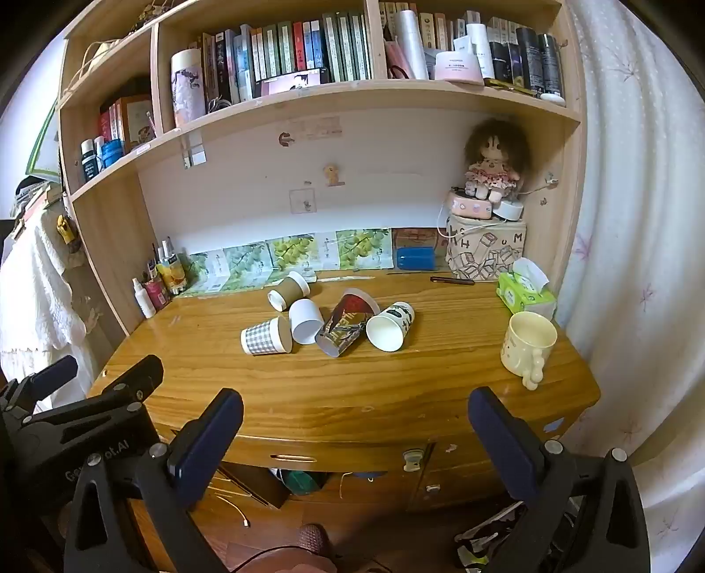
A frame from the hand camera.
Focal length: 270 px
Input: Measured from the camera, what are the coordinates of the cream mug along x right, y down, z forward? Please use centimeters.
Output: (27.0, 5.6, 35.9)
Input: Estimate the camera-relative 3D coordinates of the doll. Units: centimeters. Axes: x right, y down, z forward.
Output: (32.5, -32.2, 52.6)
